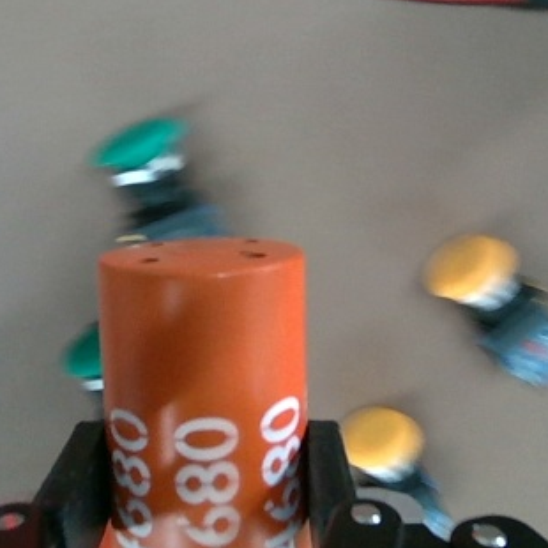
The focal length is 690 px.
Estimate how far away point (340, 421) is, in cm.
36.6
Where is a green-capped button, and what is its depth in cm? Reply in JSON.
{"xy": [149, 138], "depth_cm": 28.9}
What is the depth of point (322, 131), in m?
0.321
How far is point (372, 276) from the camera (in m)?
0.345
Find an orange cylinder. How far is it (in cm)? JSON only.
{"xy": [204, 313], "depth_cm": 12.9}
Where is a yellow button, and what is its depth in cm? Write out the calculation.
Location: (380, 437)
Edges: (382, 407), (382, 467)
Size in pixels = 467 - 407 = 60 px
Real size ≈ 3.1 cm
Distance = focal length × real size / size in pixels = 690 × 3.1 / 60 = 35.6 cm
